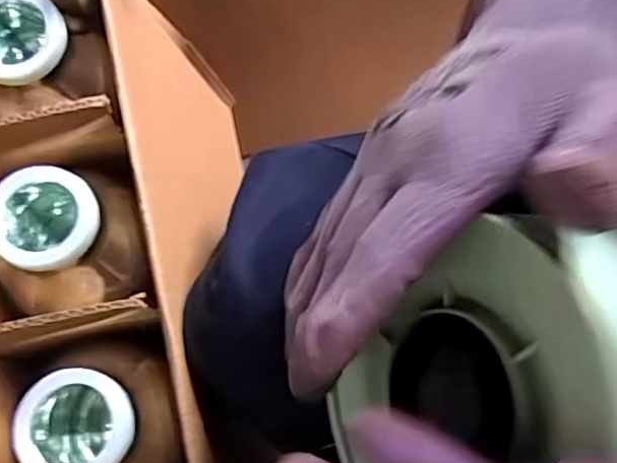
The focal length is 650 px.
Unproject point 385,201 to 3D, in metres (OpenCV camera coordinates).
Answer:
(0.024, -0.009, 0.210)

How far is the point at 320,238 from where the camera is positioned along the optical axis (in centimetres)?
24.9

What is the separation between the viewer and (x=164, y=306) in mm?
329

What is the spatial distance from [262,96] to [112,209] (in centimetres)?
39.9

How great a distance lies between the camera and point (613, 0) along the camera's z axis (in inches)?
8.79

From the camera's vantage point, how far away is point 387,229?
0.663 ft

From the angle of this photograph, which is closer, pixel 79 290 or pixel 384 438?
pixel 384 438

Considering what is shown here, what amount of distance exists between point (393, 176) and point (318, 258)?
0.154 feet

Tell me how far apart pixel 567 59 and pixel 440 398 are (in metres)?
0.116

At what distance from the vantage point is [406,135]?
214 millimetres

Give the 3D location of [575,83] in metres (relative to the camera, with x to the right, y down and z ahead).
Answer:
(0.077, -0.042, 0.197)

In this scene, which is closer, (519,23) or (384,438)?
(384,438)

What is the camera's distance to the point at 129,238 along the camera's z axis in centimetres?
40.1

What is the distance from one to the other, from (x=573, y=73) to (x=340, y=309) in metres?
0.098

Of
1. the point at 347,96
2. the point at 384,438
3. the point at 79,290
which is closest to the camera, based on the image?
the point at 384,438

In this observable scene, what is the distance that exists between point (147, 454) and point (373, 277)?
215 mm

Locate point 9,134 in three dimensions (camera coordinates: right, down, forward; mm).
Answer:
(-168, -54, 363)

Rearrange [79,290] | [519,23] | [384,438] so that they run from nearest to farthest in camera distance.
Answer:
1. [384,438]
2. [519,23]
3. [79,290]

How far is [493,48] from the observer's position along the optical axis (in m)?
0.218

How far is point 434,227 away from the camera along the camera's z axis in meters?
0.196

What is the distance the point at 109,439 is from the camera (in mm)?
318

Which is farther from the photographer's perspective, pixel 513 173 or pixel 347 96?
pixel 347 96
